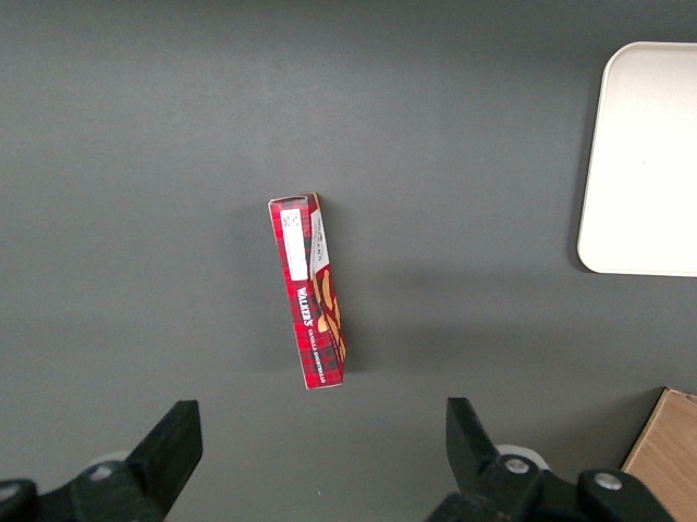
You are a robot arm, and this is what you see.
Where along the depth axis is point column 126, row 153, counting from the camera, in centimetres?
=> 51.9
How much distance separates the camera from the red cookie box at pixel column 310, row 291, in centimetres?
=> 44.2
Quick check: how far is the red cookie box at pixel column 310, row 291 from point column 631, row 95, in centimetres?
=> 43.6
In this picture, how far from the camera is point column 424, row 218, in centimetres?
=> 52.8
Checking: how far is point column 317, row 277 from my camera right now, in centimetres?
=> 50.1
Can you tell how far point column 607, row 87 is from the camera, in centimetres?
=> 48.9
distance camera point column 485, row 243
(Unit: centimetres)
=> 53.3
